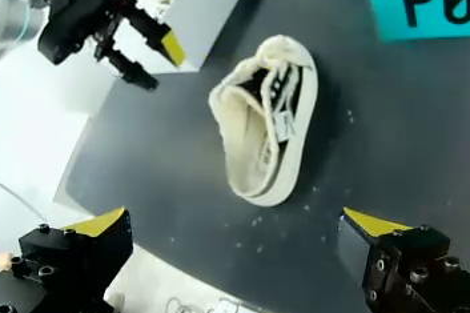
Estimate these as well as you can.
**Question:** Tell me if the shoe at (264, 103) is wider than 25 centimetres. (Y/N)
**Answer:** N

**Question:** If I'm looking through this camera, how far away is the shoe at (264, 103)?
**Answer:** The camera's distance to the shoe at (264, 103) comes out to 33.0 centimetres.

